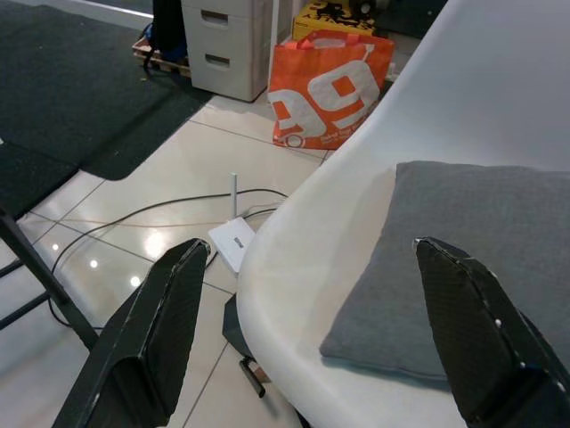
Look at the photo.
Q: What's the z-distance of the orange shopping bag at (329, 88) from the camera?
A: 0.98 m
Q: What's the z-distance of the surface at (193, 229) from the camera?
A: 0.89 m
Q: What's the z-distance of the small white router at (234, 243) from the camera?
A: 0.86 m
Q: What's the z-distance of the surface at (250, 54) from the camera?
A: 1.12 m
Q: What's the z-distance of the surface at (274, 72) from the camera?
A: 0.98 m
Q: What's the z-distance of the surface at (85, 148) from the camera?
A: 1.04 m
